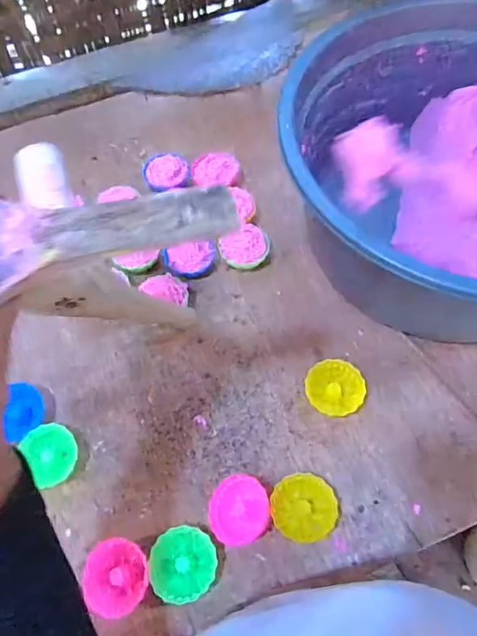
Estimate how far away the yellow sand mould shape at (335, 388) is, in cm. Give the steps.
Edge pixels: (304, 388), (367, 388)
Physical size ≈ 6.8 cm
Size in the image = 367 − 304 = 63 px
Focal length ≈ 490 px
Depth = focal length × physical size ÷ size in the image = 490 × 6.8 ÷ 63 = 52.9 cm
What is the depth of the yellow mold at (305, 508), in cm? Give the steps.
Edge pixels: (304, 472), (304, 544)
Physical size ≈ 6.9 cm
Size in the image = 544 − 472 = 72 px
Depth = focal length × physical size ÷ size in the image = 490 × 6.9 ÷ 72 = 47.0 cm
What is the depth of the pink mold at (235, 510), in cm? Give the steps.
Edge pixels: (239, 473), (239, 547)
Physical size ≈ 7.2 cm
Size in the image = 547 − 473 = 74 px
Depth = focal length × physical size ÷ size in the image = 490 × 7.2 ÷ 74 = 47.7 cm
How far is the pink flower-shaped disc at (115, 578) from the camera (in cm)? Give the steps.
Edge pixels: (114, 537), (114, 619)
Physical size ≈ 7.6 cm
Size in the image = 619 − 537 = 82 px
Depth = focal length × physical size ÷ size in the image = 490 × 7.6 ÷ 82 = 45.4 cm
